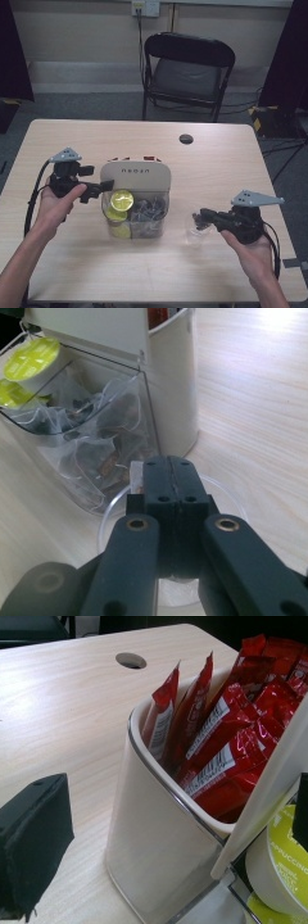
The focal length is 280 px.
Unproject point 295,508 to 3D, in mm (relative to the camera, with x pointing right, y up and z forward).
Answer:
(117, -39, 236)

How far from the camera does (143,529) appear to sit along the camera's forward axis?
2.81 inches

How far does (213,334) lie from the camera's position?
429mm

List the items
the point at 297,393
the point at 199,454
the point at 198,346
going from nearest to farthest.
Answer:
1. the point at 199,454
2. the point at 297,393
3. the point at 198,346

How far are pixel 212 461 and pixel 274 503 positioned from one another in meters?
0.067

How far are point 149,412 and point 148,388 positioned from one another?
0.020 meters

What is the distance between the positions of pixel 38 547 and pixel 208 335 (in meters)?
0.376

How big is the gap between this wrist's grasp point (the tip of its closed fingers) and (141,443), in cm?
10.6

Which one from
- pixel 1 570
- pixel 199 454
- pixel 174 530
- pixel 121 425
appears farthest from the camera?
pixel 199 454

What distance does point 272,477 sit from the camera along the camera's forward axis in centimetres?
25.3

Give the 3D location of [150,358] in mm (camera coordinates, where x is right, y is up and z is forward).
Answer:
(-2, 63, 170)

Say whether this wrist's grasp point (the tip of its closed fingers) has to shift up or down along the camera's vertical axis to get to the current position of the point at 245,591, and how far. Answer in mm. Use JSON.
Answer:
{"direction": "down", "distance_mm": 18}

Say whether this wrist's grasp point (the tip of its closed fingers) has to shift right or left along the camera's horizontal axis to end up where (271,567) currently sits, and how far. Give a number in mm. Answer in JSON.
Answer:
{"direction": "right", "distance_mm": 20}

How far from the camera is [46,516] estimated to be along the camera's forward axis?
0.262 metres

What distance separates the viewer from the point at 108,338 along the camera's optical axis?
18.3 centimetres

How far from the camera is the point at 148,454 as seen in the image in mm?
227

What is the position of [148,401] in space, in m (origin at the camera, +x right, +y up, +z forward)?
(-0.004, 0.043, 0.196)

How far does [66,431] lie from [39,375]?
0.218 ft

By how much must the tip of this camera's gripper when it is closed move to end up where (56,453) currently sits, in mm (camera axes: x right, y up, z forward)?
(-71, 12, 78)

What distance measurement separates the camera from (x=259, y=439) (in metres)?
0.281

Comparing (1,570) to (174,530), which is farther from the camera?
(1,570)

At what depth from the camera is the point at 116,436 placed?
0.659ft

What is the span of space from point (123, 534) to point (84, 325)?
174 millimetres

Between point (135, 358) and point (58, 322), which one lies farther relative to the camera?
point (58, 322)

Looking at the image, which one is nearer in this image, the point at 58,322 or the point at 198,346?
the point at 58,322

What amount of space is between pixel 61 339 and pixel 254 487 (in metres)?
0.209

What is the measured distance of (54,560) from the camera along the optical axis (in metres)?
0.233
